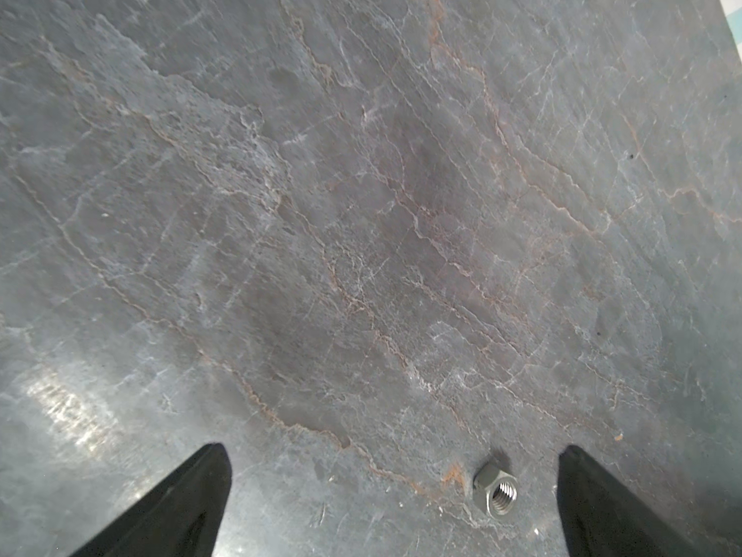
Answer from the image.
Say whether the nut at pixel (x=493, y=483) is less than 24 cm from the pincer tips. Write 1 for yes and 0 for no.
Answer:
1
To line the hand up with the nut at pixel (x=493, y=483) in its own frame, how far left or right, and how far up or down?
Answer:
right: 5.9 cm, then down: 9.2 cm
